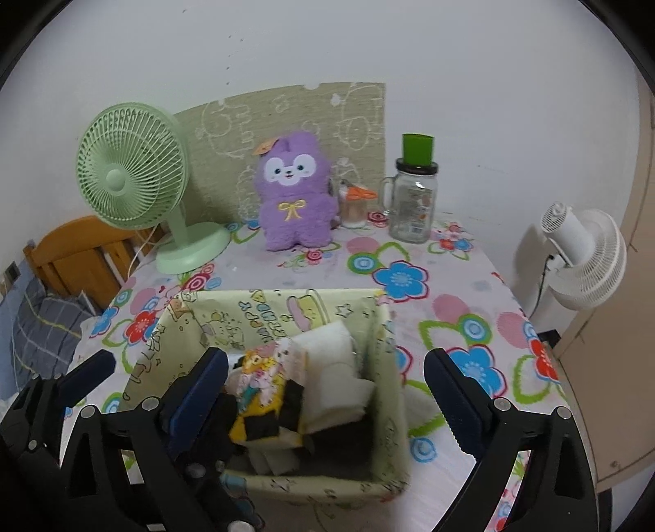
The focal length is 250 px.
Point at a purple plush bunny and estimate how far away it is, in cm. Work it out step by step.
Location: (297, 211)
Endpoints: (259, 195), (328, 186)
Size in pixels = sqrt((328 - 259)^2 + (195 - 186)^2) = 70 px
Actual size ≈ 12.3 cm
Distance = focal length * actual size / size in pixels = 250 * 12.3 / 70 = 43.9 cm
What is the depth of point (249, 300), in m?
0.212
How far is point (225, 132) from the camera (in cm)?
42.9
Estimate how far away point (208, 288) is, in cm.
37.9
